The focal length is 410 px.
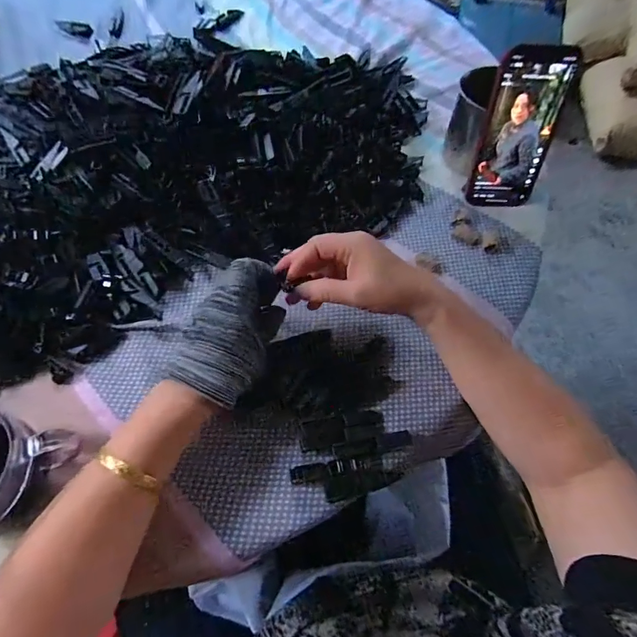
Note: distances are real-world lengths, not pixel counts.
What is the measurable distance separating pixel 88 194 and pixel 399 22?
23.14 inches

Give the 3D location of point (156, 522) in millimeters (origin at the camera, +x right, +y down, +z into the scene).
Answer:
(-124, 155, 310)

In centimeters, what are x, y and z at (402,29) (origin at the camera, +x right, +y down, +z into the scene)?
(13.9, -47.5, 67.1)

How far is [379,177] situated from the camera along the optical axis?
46.3 cm

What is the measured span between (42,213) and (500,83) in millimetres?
475

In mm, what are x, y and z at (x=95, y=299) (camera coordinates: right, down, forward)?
(-211, -18, 386)

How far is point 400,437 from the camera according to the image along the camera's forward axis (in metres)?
0.353

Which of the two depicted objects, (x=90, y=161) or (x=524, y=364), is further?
(x=90, y=161)

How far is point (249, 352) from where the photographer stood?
1.044 ft

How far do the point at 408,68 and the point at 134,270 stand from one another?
1.656ft

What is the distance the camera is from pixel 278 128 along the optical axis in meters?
0.449

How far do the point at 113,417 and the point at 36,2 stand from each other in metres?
0.774

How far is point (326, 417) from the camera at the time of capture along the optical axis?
346mm

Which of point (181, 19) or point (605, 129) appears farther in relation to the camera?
point (605, 129)

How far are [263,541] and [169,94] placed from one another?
17.65 inches

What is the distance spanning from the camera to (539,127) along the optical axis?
0.436 metres

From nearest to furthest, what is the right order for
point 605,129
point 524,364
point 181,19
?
point 524,364, point 181,19, point 605,129

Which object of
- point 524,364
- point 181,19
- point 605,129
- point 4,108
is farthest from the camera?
point 605,129

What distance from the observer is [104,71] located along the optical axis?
1.573ft

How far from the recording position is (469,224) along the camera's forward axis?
1.533ft

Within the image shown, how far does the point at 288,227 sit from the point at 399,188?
0.443 ft

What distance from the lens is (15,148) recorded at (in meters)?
0.496

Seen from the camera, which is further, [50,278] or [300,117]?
[300,117]
